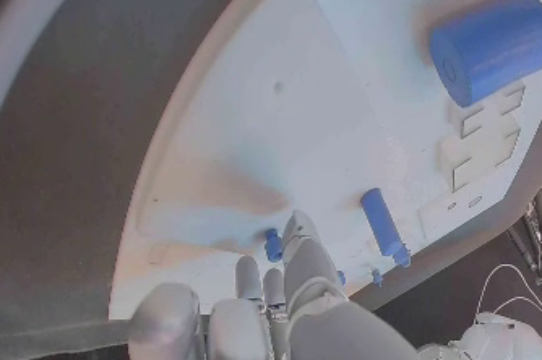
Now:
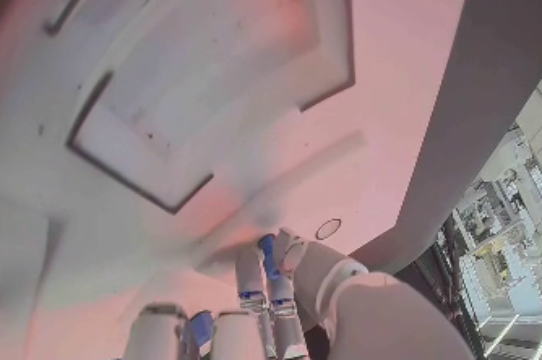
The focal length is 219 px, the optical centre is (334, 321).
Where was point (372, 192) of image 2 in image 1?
[496, 182]
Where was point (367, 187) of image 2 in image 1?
[495, 180]
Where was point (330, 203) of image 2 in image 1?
[478, 189]
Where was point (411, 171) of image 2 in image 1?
[516, 169]
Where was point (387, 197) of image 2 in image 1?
[502, 184]
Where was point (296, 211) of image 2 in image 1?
[466, 193]
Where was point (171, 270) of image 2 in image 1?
[411, 214]
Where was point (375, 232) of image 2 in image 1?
[490, 205]
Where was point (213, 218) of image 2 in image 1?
[441, 193]
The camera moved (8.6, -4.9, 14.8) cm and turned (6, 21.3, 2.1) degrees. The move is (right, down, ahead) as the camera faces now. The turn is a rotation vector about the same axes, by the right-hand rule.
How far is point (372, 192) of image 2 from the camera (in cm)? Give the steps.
In image 1: (496, 182)
Lens distortion: too large to triangulate
Estimated depth ≈ 16.1 cm
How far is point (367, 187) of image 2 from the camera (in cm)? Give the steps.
In image 1: (495, 180)
Lens distortion: too large to triangulate
Estimated depth ≈ 15.1 cm
